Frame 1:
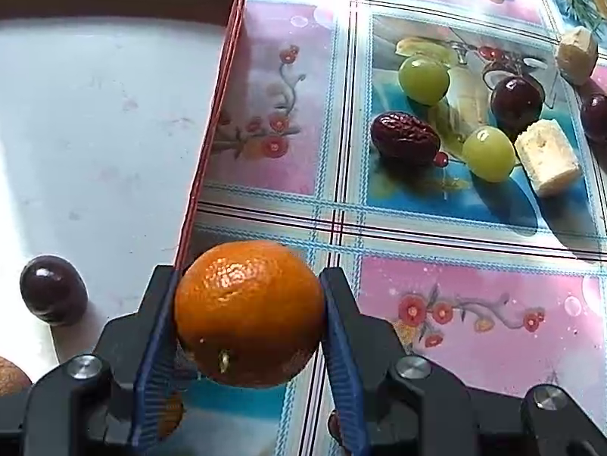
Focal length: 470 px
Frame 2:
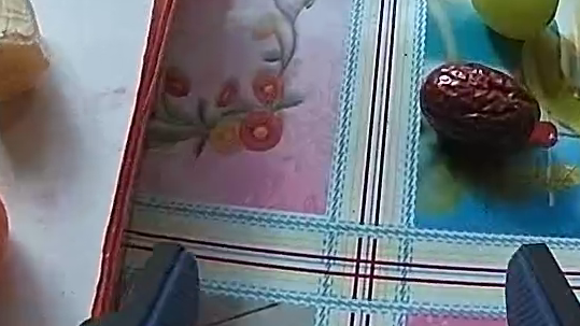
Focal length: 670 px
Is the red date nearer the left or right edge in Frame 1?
right
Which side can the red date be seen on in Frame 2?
right
